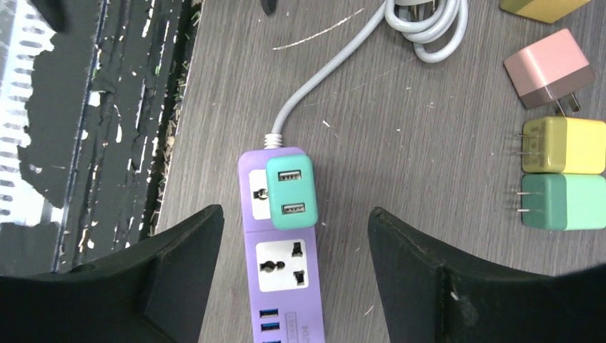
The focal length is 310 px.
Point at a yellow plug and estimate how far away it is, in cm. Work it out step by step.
Location: (562, 139)
Edge pixels: (563, 116), (563, 173)
Apparent span = 173 - 116 = 57 px
Actual span ≈ 4.1 cm
Distance = focal length · actual span / apparent span = 310 · 4.1 / 57 = 22.3 cm
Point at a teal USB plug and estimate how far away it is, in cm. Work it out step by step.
Location: (289, 169)
Edge pixels: (287, 156), (296, 228)
Apparent span = √((296 - 287)² + (228 - 156)²) = 73 px
Actual span ≈ 3.9 cm
Distance = focal length · actual span / apparent span = 310 · 3.9 / 73 = 16.6 cm
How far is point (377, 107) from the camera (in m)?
0.24
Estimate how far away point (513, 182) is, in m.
0.24
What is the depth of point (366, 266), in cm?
24.2
